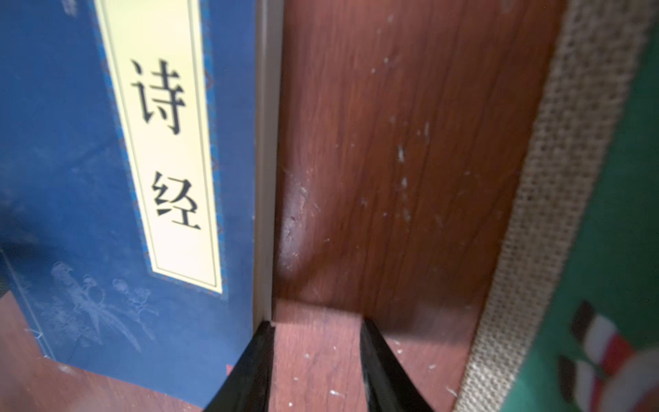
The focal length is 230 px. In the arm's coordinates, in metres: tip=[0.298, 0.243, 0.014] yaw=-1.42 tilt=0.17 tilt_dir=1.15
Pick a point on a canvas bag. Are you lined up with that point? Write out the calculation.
Canvas bag: at (556, 178)
Where the gripper would land: (323, 332)
Offset right in the picture ≈ 0.064 m
Offset up in the picture ≈ 0.065 m
Picture right, in the arm's axes = (cos(yaw), sin(yaw)) = (cos(-1.42), sin(-1.42)) = (0.150, -0.989)
Picture up, in the arm's axes = (-sin(yaw), cos(yaw)) = (0.989, 0.150)
Move = offset right · picture right + offset up · picture up = 0.064 · (0.150, -0.989) + 0.065 · (0.989, 0.150) = (0.074, -0.054) m
Goal = tip + move = (0.298, 0.243) + (0.074, -0.054) = (0.372, 0.189) m
Distance to move = √(0.074² + (-0.054)²) = 0.092 m
Lined up (within 0.02 m)? 0.092 ≥ 0.02, so no
